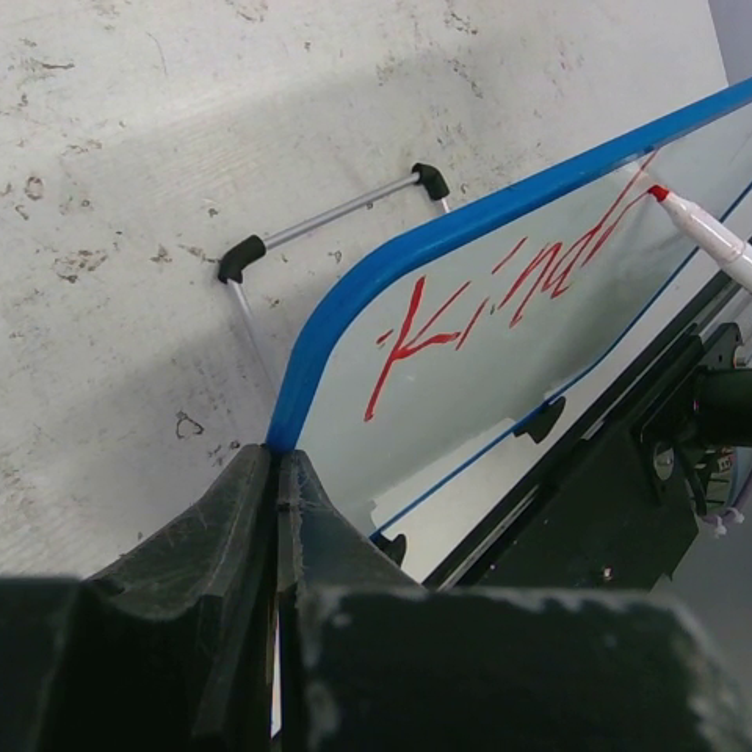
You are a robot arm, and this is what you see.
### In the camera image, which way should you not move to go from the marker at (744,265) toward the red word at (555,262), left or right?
Right.

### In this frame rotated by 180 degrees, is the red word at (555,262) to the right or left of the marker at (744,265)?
Right.

